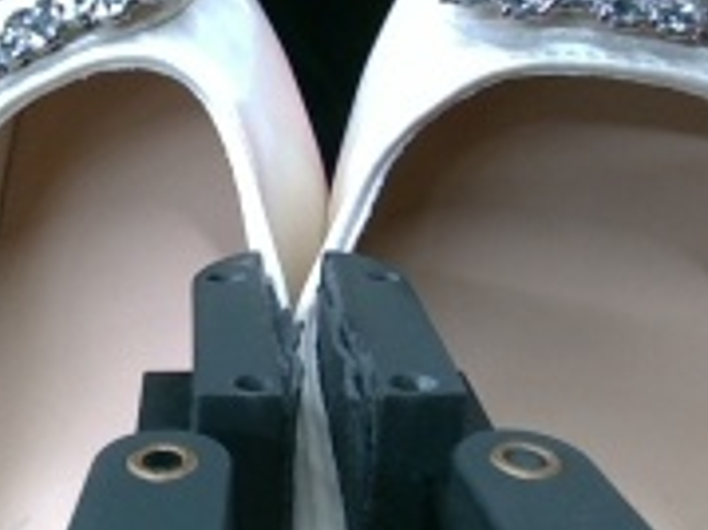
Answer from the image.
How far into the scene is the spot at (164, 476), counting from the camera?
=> Approximately 6.9 centimeters.
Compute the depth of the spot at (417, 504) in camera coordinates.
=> I'd say 8.1 centimeters.
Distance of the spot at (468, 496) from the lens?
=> 7.1 centimeters.
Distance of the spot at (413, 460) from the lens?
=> 8.0 centimeters.
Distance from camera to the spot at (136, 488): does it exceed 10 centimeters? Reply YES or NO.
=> NO
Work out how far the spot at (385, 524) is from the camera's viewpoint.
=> About 8.1 centimeters.
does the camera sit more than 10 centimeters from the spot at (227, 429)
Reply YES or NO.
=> NO
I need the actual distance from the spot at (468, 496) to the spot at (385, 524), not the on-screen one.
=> That's roughly 1.3 centimeters.
